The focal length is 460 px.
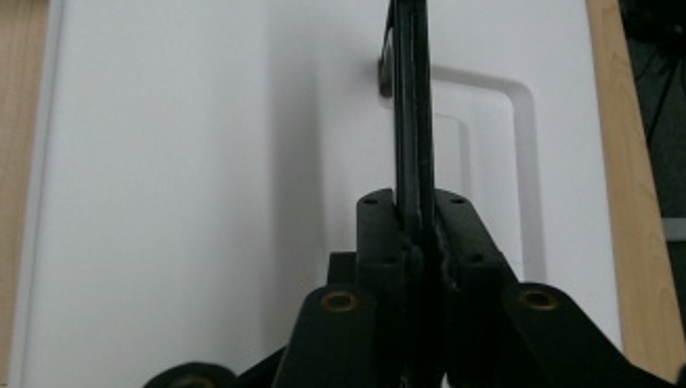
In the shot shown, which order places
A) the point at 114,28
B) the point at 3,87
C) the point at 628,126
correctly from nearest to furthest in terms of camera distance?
the point at 114,28 → the point at 3,87 → the point at 628,126

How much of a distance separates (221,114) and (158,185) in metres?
0.036

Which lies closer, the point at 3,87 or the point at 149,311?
the point at 149,311

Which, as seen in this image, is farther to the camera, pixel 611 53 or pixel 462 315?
pixel 611 53

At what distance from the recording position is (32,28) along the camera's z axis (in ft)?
0.831

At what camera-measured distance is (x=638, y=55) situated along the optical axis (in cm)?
137.7

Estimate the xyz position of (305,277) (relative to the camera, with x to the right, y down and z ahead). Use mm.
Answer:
(-14, 31, 170)

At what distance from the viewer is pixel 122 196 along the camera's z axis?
148 mm

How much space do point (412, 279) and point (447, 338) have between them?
1.4cm

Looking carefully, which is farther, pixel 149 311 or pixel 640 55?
pixel 640 55

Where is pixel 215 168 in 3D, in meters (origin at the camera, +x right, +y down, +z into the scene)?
(-0.046, -0.009, 0.168)

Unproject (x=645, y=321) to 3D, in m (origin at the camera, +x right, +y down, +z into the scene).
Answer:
(0.250, 0.106, 0.360)

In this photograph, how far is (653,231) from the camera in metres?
0.382

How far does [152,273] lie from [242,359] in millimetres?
40

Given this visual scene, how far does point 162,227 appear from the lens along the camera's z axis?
0.153 meters

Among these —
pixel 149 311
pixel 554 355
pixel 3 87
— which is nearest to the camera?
pixel 554 355

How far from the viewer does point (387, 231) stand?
88mm

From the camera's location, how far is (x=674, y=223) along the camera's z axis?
1.272 metres

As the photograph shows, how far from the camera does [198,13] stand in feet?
0.583

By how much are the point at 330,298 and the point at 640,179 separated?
1.364 feet

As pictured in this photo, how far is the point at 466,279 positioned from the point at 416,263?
0.014m

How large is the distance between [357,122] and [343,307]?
13.0 centimetres

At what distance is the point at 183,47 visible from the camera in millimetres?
173
